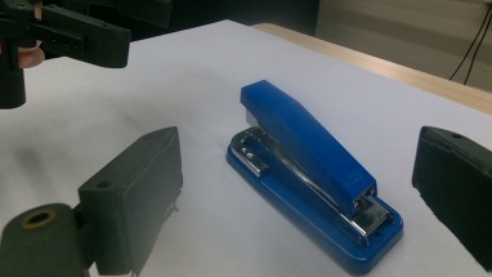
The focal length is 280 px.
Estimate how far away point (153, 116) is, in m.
0.278
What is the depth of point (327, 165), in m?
0.162
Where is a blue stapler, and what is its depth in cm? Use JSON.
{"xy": [287, 156], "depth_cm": 19.1}
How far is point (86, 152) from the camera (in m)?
0.234
